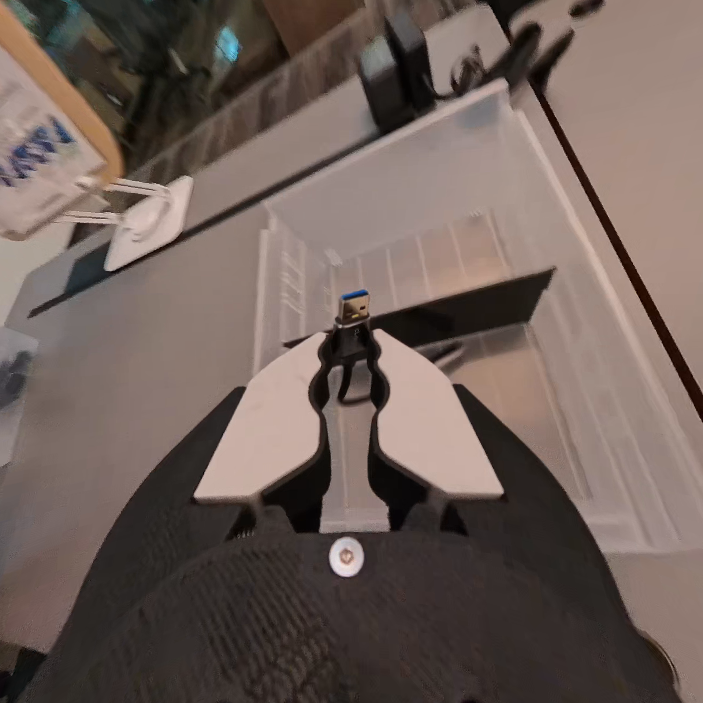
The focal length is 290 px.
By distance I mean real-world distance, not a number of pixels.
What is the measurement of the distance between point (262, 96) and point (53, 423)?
2655mm

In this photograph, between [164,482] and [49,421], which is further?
[49,421]

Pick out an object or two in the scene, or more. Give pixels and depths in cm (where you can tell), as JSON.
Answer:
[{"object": "clear plastic bin", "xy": [456, 273]}, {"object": "white stand", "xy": [148, 224], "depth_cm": 58.7}, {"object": "black divider", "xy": [456, 304], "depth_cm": 21.1}, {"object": "black USB plug", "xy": [352, 319], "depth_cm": 14.3}]

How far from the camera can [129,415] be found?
429 mm

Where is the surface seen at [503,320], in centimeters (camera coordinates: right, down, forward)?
(12.2, -2.5, 23.7)

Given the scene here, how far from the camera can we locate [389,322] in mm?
227

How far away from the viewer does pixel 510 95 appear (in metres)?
0.326

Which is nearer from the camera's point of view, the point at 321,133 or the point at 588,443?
the point at 588,443

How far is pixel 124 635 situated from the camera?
0.042 metres

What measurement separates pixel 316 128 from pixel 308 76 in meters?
2.179

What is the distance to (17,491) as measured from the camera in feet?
1.604

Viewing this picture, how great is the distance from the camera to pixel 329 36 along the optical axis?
2.055 meters

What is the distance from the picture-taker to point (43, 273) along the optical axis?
30.87 inches

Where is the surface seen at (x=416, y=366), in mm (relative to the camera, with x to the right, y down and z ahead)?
(23, 5, 103)

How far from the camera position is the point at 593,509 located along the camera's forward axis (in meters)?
0.186

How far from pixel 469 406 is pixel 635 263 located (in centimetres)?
24.9

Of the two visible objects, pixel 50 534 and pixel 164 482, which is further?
pixel 50 534

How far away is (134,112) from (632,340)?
4672 millimetres
